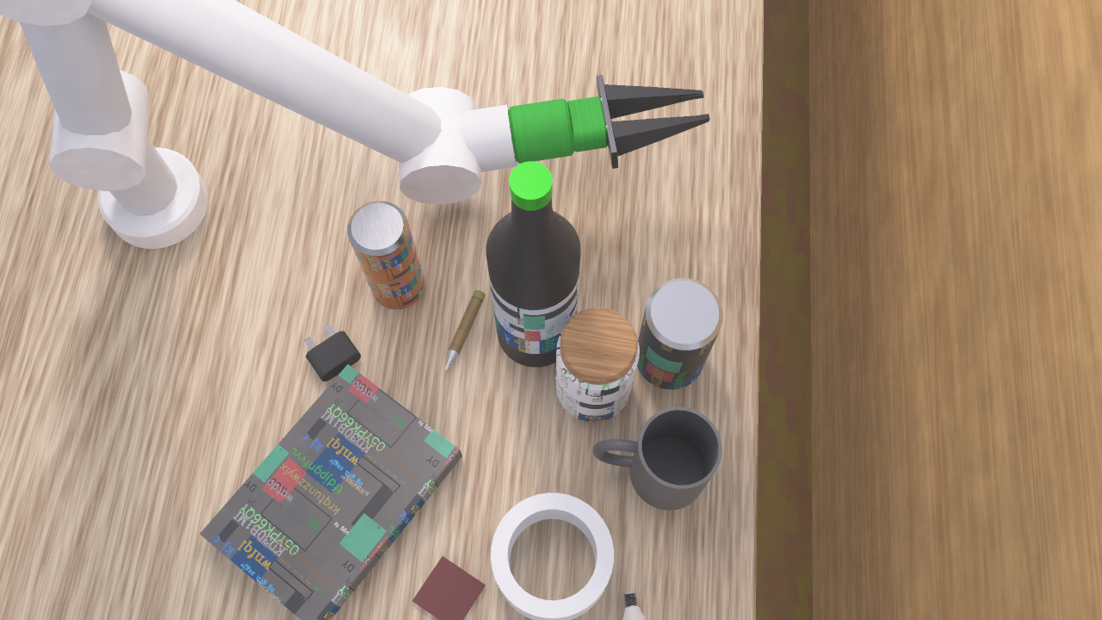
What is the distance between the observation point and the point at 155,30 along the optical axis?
2.427ft

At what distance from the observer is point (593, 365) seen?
0.846 m

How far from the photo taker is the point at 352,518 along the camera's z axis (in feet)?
2.958

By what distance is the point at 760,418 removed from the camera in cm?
183.2

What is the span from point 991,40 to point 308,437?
0.837m

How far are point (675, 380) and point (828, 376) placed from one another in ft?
2.853

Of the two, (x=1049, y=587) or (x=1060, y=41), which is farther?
(x=1060, y=41)

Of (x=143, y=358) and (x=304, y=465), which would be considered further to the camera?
(x=143, y=358)

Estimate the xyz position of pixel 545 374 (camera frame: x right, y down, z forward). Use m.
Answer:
(-0.005, 0.061, 0.977)

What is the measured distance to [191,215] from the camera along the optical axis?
100.9cm

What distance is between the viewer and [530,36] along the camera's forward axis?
3.666 ft

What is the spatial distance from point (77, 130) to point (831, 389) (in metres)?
1.243

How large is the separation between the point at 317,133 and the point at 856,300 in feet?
2.971

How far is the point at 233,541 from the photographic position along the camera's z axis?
2.934 ft

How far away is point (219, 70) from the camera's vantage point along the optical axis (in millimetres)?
787

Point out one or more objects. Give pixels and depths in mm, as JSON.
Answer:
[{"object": "can", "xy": [386, 254], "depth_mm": 880}, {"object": "tile", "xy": [448, 592], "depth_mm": 900}]

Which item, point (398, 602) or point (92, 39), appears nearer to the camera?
point (92, 39)

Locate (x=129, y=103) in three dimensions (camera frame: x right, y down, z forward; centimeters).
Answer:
(-36.1, -17.7, 87.9)
